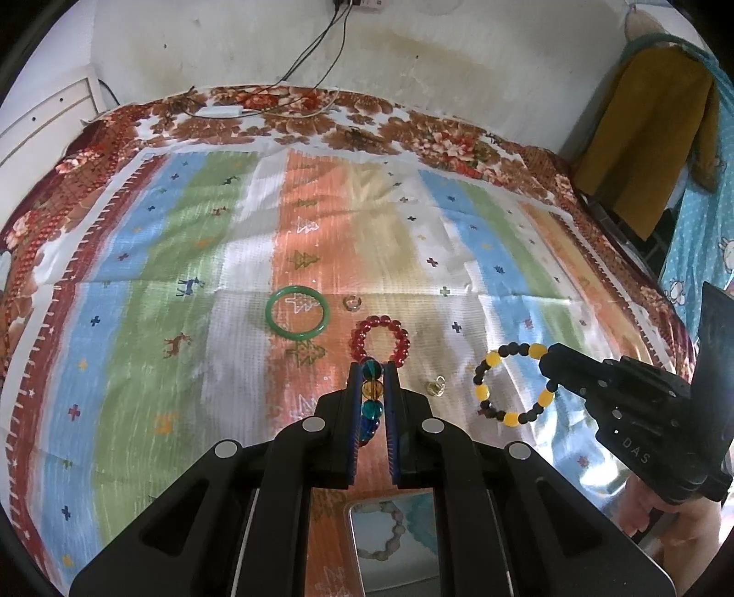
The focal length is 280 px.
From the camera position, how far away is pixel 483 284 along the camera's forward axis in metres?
0.418

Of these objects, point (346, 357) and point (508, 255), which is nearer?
point (346, 357)

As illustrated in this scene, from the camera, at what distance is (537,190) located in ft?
2.782

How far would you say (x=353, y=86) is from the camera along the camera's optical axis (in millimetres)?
749

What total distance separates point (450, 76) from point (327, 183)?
2.426 feet

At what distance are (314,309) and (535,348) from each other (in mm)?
233

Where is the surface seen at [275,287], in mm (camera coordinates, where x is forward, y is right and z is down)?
(323, -116, -19)

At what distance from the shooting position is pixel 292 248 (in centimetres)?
36.9

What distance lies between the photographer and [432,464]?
66 mm

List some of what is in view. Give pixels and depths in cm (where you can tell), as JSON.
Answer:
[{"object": "small silver ring", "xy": [352, 303]}, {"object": "green jade-like bangle", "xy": [298, 312]}, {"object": "dark red bead bracelet", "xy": [380, 340]}, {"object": "bedspread", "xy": [138, 358], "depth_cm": 21.3}, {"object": "yellow-and-black bead bracelet", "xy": [514, 384]}, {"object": "small gold charm", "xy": [436, 386], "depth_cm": 29.5}]

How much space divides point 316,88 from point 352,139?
12.41 inches

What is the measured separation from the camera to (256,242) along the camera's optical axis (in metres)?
0.356

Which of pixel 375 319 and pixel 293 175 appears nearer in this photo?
pixel 375 319

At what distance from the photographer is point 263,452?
6.6 centimetres

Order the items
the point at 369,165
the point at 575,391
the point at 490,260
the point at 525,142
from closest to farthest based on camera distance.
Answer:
1. the point at 575,391
2. the point at 490,260
3. the point at 369,165
4. the point at 525,142

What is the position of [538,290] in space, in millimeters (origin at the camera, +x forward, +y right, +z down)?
(466, 314, -25)

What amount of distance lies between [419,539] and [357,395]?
0.205 metres

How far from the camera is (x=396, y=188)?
0.543m
